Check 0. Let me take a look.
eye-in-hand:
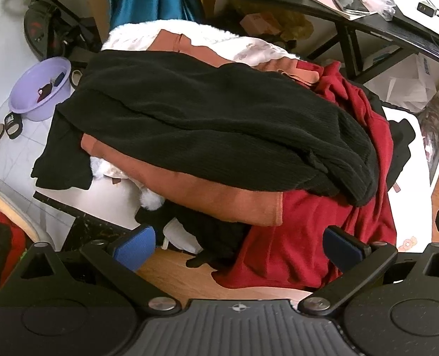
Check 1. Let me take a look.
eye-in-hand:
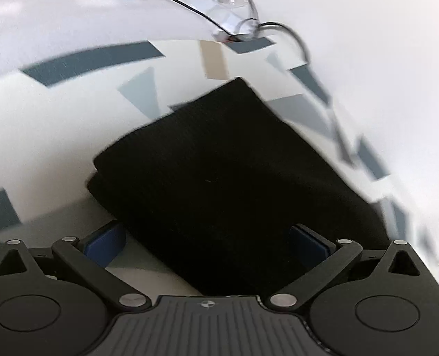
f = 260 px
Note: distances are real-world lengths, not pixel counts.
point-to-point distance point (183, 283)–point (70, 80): 0.179 m.
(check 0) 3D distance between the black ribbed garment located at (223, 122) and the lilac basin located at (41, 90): 1.532 m.
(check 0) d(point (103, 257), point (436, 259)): 0.121 m.
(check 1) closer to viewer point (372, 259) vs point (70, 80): Point (372, 259).
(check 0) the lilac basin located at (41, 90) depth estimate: 1.330 m.
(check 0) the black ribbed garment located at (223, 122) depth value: 0.409 m.
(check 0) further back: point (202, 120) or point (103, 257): Point (202, 120).
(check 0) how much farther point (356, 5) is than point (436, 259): 0.446 m.
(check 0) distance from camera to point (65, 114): 0.506 m.
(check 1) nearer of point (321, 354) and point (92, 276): Point (321, 354).
